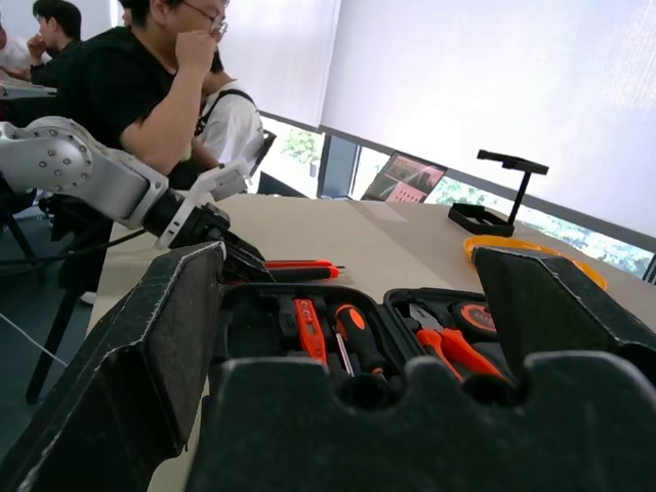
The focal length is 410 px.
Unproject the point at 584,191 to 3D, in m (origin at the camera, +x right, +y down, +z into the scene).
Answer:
(0.578, -0.111, 0.893)

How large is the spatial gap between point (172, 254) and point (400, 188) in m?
1.135

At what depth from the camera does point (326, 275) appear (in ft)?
1.465

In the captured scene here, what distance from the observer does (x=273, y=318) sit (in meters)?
0.354

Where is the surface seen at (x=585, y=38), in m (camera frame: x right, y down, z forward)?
(0.572, -0.443, 0.883)

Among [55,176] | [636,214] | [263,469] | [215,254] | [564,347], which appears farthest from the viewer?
[636,214]

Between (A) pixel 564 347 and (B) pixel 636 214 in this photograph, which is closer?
(A) pixel 564 347

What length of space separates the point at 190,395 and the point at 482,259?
73 millimetres

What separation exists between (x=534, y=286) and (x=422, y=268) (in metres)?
0.470

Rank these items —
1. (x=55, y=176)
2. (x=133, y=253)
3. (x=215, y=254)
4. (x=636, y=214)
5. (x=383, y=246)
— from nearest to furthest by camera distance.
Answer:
(x=215, y=254), (x=55, y=176), (x=133, y=253), (x=383, y=246), (x=636, y=214)

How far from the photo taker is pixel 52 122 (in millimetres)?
329

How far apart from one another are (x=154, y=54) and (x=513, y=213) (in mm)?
820

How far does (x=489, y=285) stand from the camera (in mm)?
97

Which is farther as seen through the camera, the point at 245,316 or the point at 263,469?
the point at 245,316

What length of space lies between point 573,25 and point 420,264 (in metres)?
0.757

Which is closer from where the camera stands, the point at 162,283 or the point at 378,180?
the point at 162,283

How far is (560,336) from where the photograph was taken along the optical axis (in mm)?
69

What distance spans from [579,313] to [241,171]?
1.173ft

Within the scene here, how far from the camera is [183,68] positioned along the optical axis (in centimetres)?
76.0

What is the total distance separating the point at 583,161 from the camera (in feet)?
2.941

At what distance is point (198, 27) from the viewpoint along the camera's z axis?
85.2 centimetres

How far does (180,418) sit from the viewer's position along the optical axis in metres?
0.067

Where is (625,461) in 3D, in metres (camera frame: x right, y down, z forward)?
(0.029, 0.022, 0.039)
